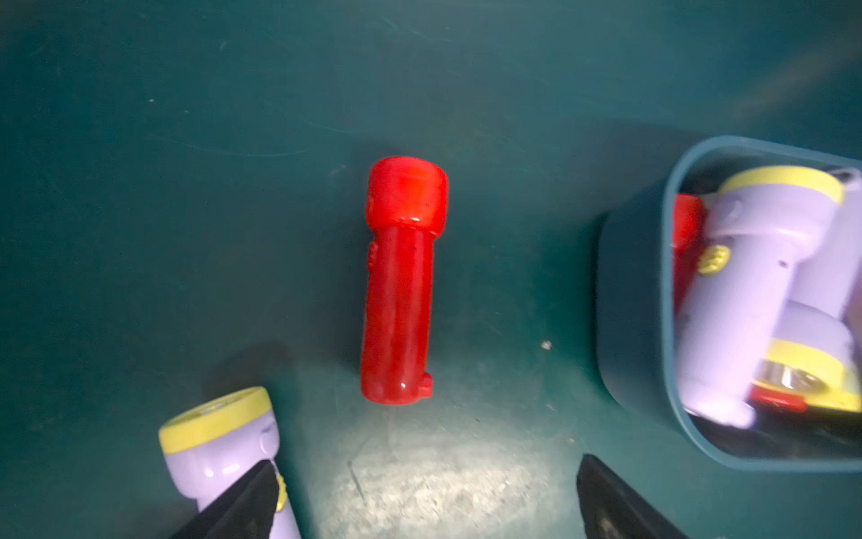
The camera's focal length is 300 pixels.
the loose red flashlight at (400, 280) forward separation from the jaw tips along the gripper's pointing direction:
7.5 centimeters
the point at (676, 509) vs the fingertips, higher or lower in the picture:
lower
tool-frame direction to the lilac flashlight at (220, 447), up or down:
down
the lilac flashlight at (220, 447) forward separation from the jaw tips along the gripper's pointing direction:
2.4 centimeters
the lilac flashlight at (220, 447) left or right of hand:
left
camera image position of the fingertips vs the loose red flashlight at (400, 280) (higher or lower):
lower
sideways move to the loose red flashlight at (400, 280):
left 1.4 centimeters
